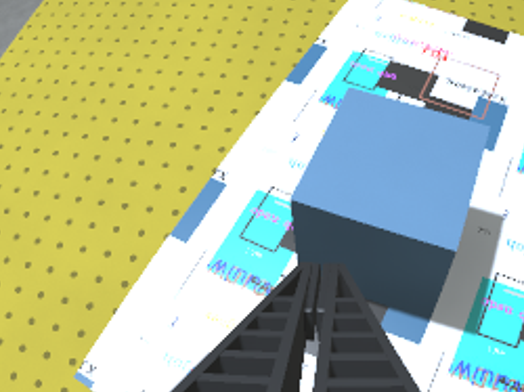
Guess how far the book seen at <504, 284> is from the lens. [inches]
Answer: It's 7.0 inches away.
Guess how far the cube seen at <388, 198> is from the lens. [inches]
Answer: It's 5.8 inches away.
Guess how far the point at <454, 156> is from the lens. [inches]
Answer: It's 6.1 inches away.
Guess how far the point at <107, 252> is from the lens. [inches]
Answer: It's 8.7 inches away.
Guess how far the point at <200, 38> is from the lens. [inches]
Answer: It's 11.6 inches away.
Guess how far the point at <395, 74> is from the lens. [inches]
Answer: It's 9.5 inches away.
I want the depth gap: how far behind the point at <11, 277> is the point at <147, 13>, in inches?
Answer: Close to 3.7 inches.
Let me know the depth of the point at <154, 235>. [inches]
Answer: Approximately 8.8 inches.
